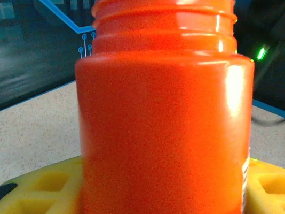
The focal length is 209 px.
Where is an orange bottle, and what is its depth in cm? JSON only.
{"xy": [160, 120], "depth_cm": 4.5}
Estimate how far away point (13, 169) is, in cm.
37.4
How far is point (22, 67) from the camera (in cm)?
53.2
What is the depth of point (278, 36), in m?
0.181
